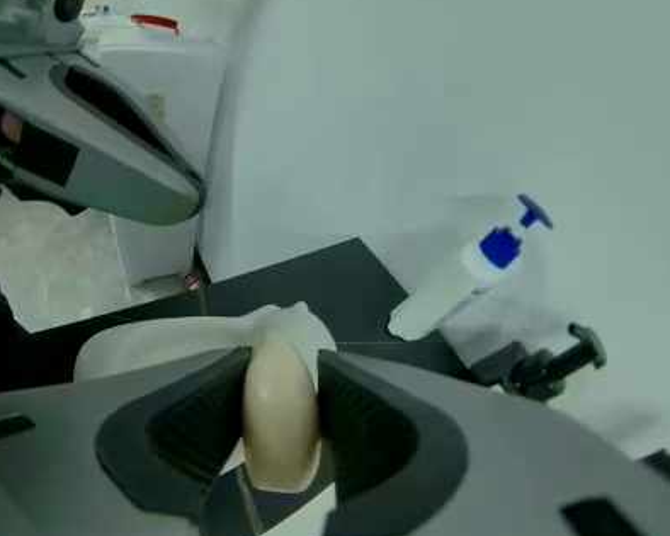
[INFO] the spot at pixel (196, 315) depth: 184 millimetres.
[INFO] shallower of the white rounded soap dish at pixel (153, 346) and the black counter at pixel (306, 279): The white rounded soap dish.
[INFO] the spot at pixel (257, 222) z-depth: 539 millimetres.
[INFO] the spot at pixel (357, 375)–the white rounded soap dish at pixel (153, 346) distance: 96 millimetres.
